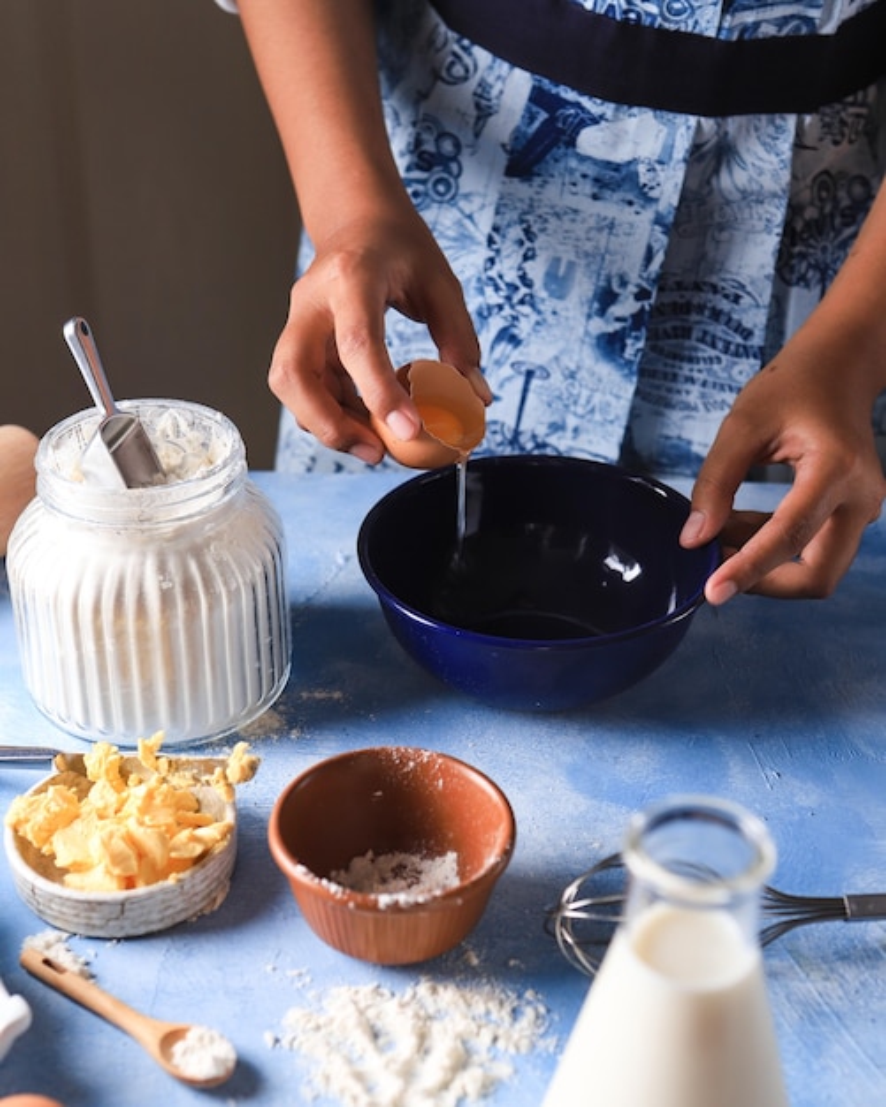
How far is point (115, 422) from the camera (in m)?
0.882
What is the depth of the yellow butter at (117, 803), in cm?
78.5
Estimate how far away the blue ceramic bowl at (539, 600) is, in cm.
106.7
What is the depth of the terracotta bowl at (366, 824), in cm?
77.9
